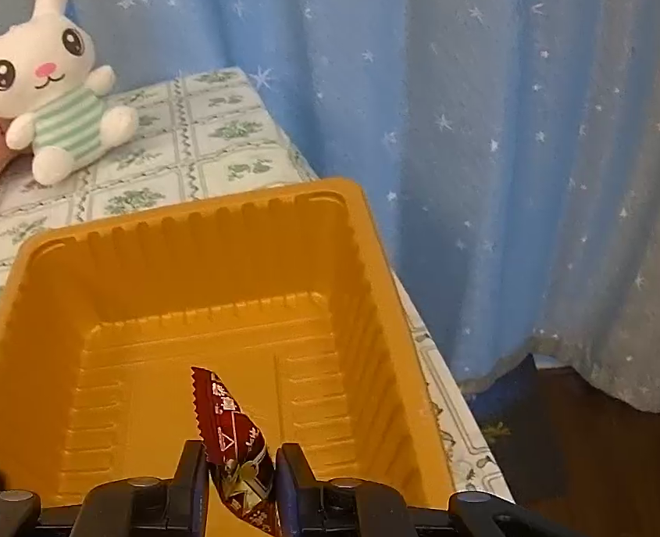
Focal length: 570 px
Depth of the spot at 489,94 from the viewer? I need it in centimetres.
Around 75.4 cm.
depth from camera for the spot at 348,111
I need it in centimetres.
Around 80.9 cm.
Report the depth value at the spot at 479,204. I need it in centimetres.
Around 86.5 cm.
